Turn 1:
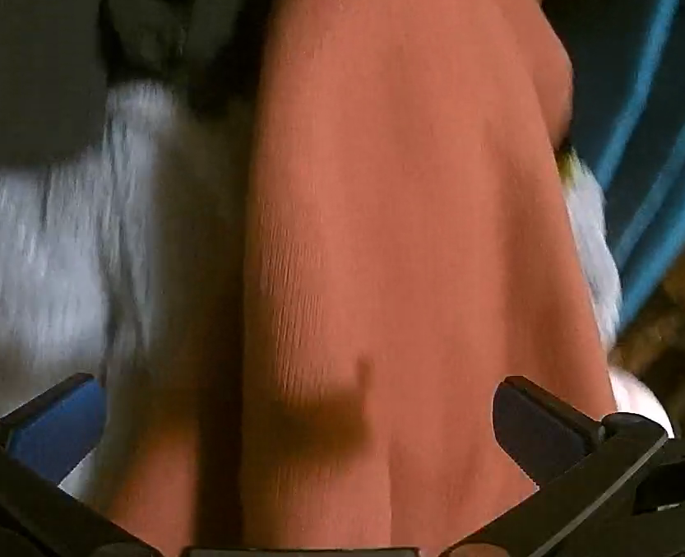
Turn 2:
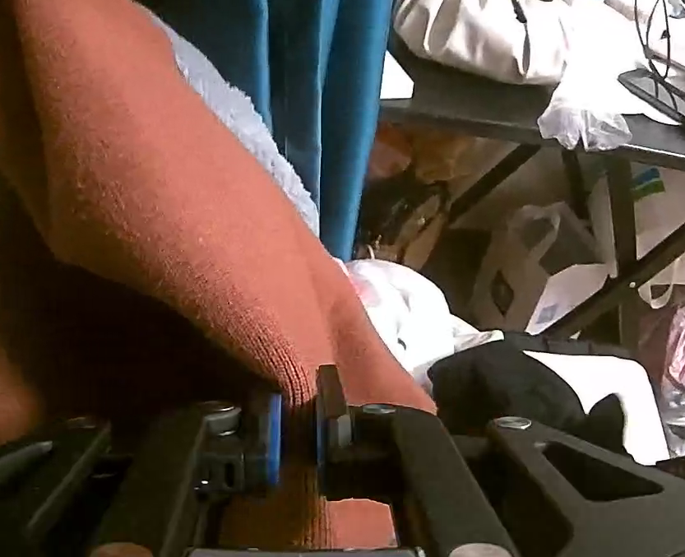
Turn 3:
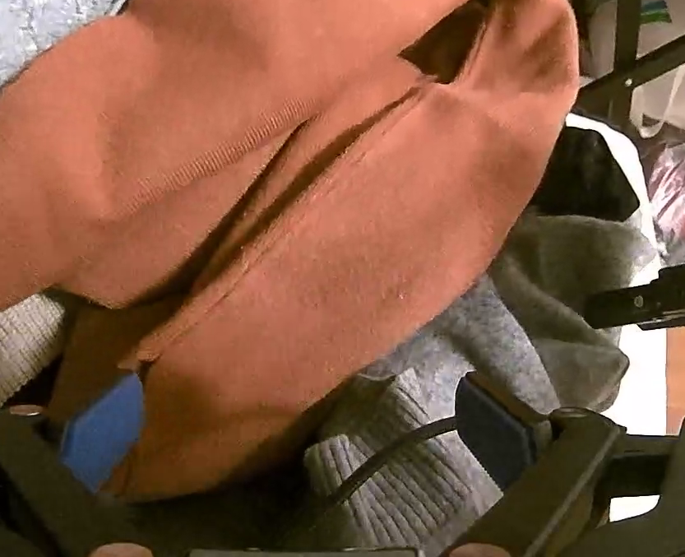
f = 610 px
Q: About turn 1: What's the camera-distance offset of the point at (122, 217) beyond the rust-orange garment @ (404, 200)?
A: 2.8 centimetres.
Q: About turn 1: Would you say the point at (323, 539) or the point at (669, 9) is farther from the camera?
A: The point at (669, 9) is more distant.
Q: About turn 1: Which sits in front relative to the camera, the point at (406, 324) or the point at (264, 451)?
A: The point at (264, 451) is the nearer one.
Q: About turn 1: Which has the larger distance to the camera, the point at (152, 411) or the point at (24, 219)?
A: That's the point at (24, 219).
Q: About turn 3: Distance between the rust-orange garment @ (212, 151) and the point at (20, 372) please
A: Just about 13.2 centimetres.
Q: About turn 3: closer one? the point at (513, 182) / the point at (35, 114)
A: Closer: the point at (35, 114)
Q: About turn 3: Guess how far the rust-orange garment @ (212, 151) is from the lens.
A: Somewhere near 23.0 centimetres.
